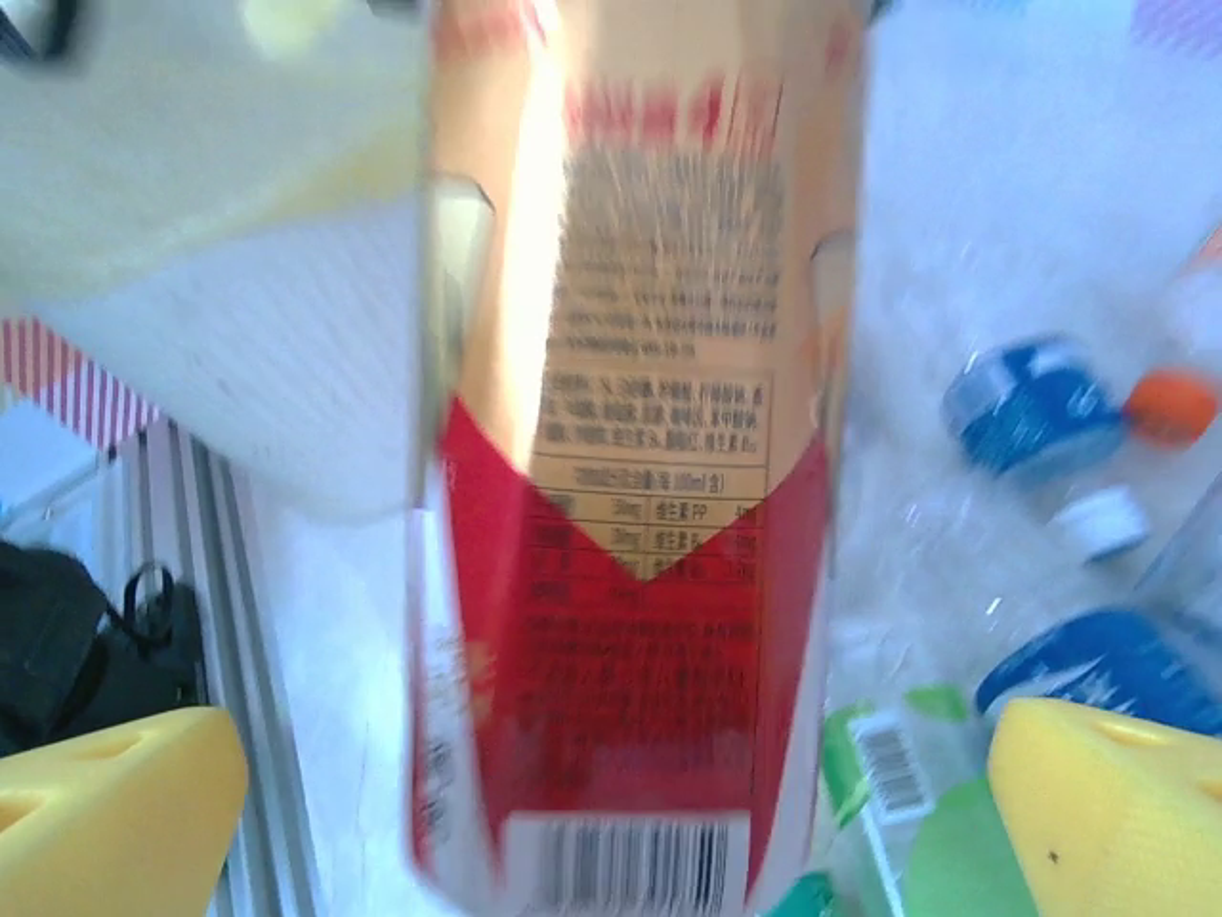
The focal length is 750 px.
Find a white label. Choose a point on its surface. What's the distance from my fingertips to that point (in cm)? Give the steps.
Where the fingertips would meet: pixel (613, 744), depth ≈ 9.3 cm
White label: pixel (569, 864), depth ≈ 9.6 cm
Ahead = object depth − fingertip depth = 9.6 − 9.3 = 0.3 cm
Right of the fingertips ≈ -0.6 cm
Down from the fingertips ≈ 1.7 cm
Total distance = √(ahead² + right² + down²) = √(0.3² + (-0.6)² + 1.7²) = 1.8 cm
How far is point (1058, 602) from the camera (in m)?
0.310
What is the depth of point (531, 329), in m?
0.092
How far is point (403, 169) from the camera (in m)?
0.344
